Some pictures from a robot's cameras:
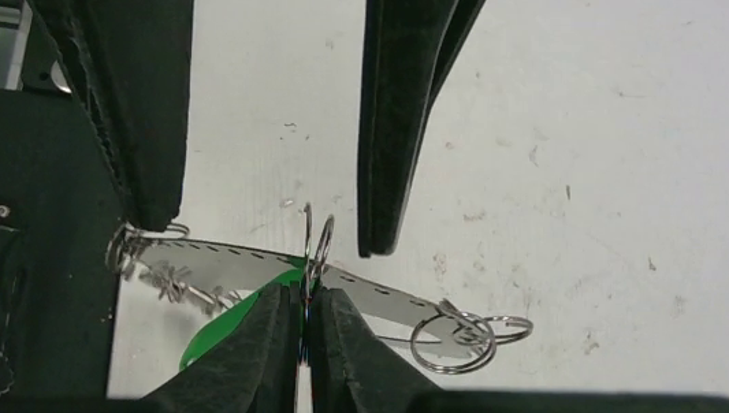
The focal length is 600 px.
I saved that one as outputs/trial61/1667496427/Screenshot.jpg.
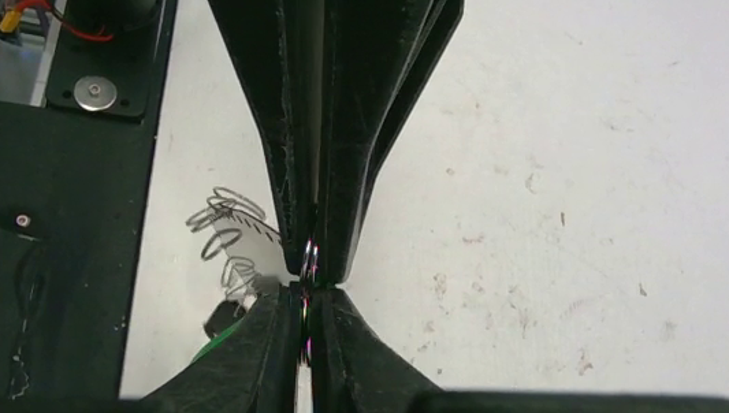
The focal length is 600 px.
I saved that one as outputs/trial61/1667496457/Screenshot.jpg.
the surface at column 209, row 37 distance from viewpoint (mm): 479
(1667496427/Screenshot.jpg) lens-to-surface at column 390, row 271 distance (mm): 435
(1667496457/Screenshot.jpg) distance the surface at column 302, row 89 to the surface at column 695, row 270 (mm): 554
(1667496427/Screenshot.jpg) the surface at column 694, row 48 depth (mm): 622
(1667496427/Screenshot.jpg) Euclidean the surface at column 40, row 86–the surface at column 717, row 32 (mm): 640
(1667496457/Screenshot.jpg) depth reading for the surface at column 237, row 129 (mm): 457
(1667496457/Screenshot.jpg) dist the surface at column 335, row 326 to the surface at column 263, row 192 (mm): 342
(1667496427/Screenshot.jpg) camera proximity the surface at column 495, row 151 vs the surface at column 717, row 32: surface at column 495, row 151
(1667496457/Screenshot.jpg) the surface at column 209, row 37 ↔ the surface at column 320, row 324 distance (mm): 414
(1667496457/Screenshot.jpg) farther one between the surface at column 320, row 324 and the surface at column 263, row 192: surface at column 263, row 192
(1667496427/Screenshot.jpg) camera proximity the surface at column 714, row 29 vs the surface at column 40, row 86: surface at column 40, row 86
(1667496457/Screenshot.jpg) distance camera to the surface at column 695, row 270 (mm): 563
